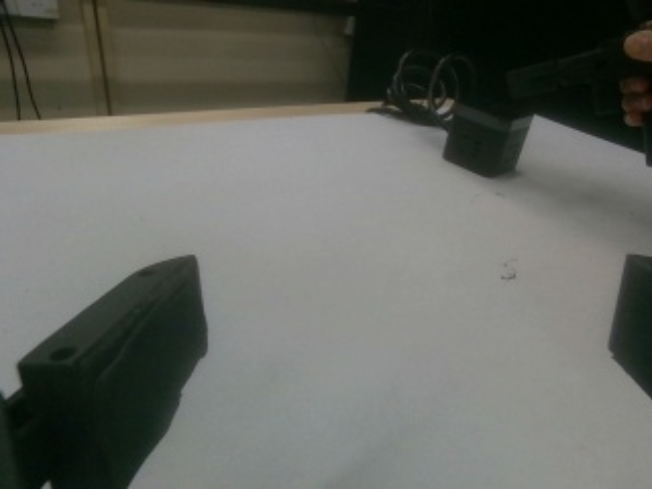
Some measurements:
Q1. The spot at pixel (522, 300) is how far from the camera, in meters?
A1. That's 0.248 m.

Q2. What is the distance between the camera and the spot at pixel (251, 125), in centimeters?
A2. Its depth is about 44.5 cm.

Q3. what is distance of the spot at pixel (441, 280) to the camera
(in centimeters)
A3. Estimated at 25.6 cm.

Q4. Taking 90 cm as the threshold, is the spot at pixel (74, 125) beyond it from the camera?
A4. no

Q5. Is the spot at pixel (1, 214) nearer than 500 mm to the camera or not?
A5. yes

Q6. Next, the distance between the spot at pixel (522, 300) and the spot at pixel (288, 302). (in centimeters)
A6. Straight line: 13.5 cm.

